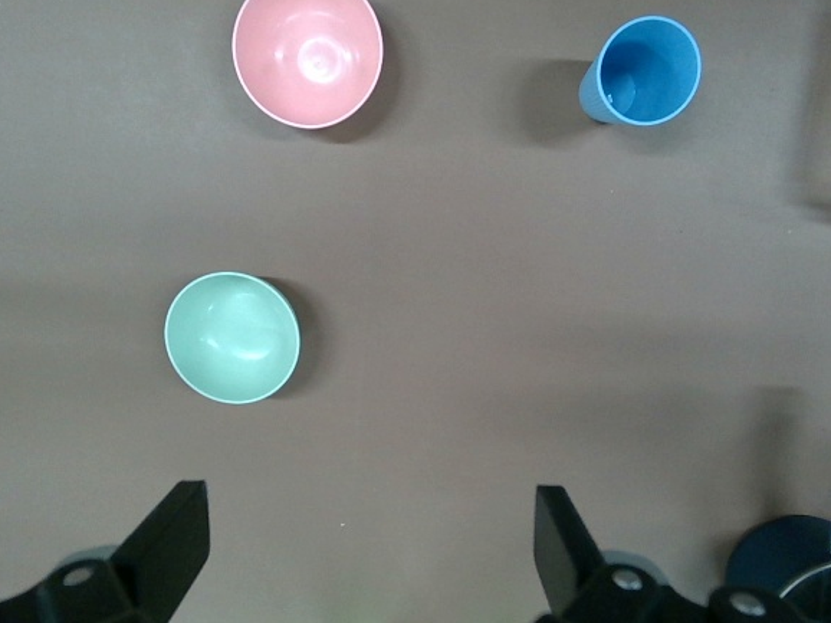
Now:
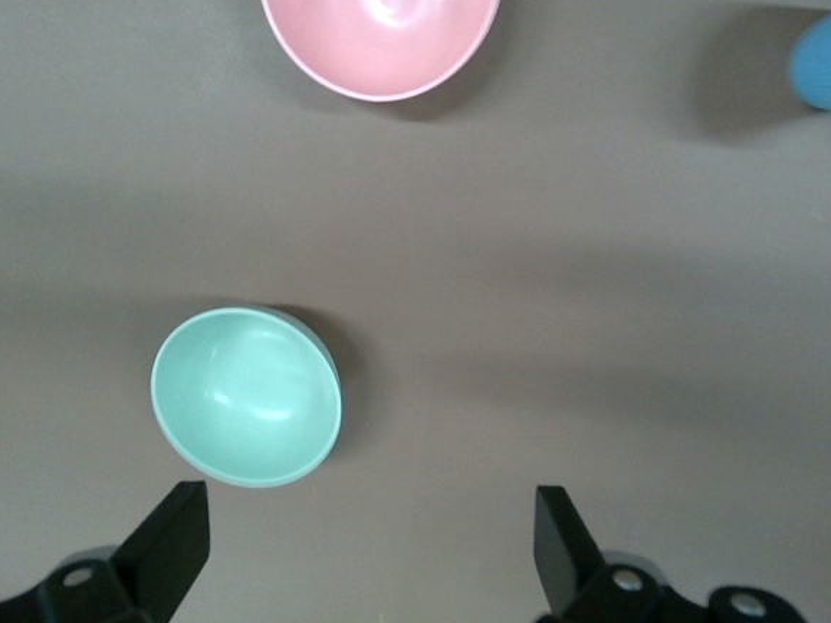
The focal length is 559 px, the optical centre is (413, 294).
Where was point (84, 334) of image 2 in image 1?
[111, 307]
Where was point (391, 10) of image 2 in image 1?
[320, 72]
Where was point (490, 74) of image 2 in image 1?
[388, 109]
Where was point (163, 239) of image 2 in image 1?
[170, 233]
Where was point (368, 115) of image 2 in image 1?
[308, 140]
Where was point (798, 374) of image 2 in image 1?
[619, 304]
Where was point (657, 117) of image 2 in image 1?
[499, 132]
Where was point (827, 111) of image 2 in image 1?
[607, 124]
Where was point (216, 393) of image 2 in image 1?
[209, 340]
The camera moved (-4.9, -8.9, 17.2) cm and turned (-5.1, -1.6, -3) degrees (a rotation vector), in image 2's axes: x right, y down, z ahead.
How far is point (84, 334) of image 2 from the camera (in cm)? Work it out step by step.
In image 1: (111, 307)
Lens distortion: small
With the camera's turn undone = (111, 307) rotated by (5.1, 1.6, 3) degrees = (131, 242)
Parallax in y = 242 − 334 = -92 px
Pixels from centre = 242 − 294 = -52 px
Depth = (focal length × move down − pixels from centre × move ahead) / parallax = (559 × (-8.9) − (-52) × 17.2) / (-92) = (-4975.1 − (-894.4)) / (-92) = -4080.7 / (-92) = 44.4 cm
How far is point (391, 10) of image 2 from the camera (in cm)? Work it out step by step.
In image 1: (320, 72)
Lens distortion: small
With the camera's turn undone = (320, 72) rotated by (5.1, 1.6, 3) degrees = (346, 9)
Parallax in x = 346 − 391 = -45 px
Pixels from centre = 346 − 413 = -67 px
Depth = (focal length × move right − pixels from centre × move ahead) / parallax = (559 × (-4.9) − (-67) × 17.2) / (-45) = (-2739.1 − (-1152.4)) / (-45) = -1586.7 / (-45) = 35.3 cm
